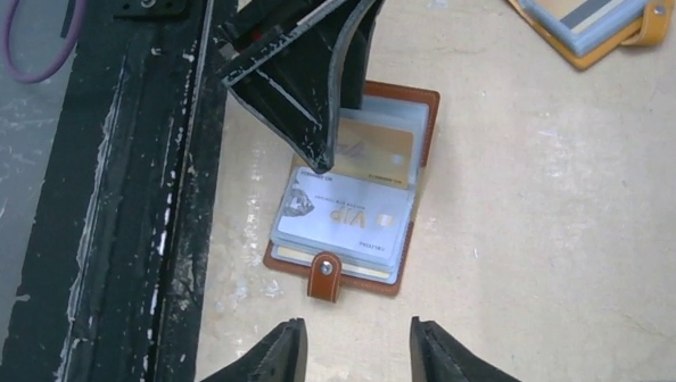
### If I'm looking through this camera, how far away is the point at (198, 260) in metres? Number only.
0.386

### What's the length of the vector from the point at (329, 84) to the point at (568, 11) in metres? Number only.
0.243

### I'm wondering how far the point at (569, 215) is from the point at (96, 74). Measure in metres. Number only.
0.414

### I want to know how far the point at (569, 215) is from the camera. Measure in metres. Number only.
0.357

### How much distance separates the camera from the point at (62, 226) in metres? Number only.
0.404

